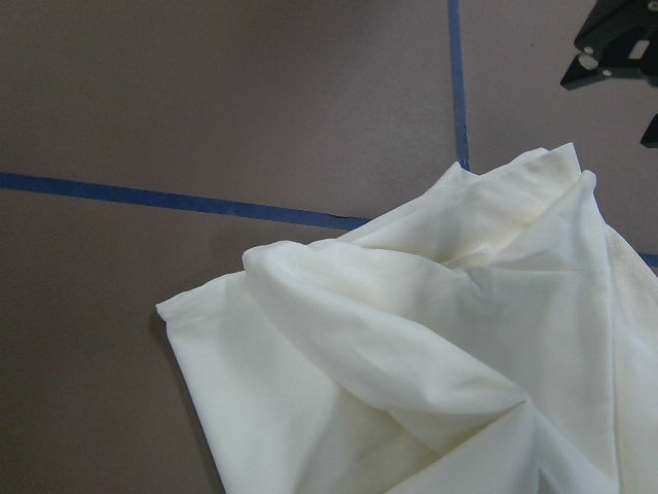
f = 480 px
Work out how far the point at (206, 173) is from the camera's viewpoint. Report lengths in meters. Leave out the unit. 0.311
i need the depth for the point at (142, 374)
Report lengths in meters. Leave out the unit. 0.267
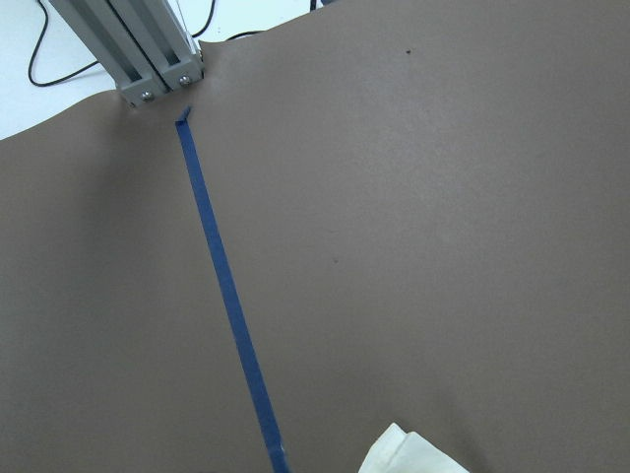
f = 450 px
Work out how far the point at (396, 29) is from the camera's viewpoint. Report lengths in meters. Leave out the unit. 0.364
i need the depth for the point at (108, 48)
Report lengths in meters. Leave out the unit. 0.319
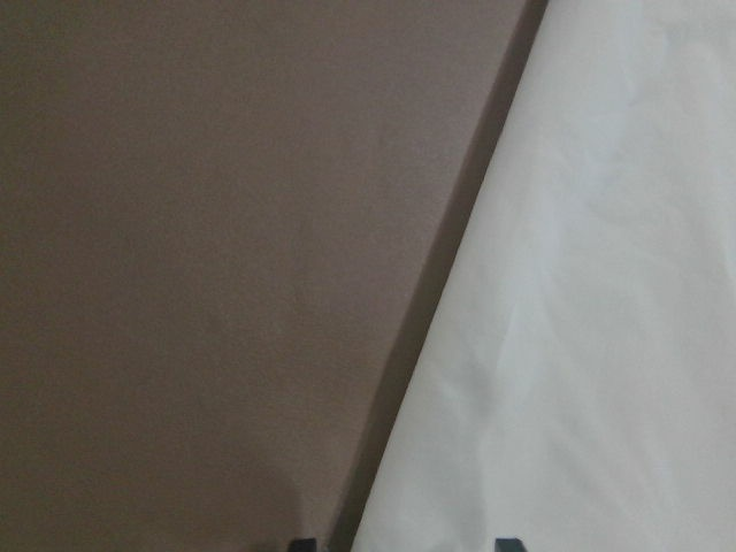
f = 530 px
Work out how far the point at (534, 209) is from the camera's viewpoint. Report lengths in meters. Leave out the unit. 0.187
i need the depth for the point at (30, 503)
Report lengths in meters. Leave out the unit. 0.129
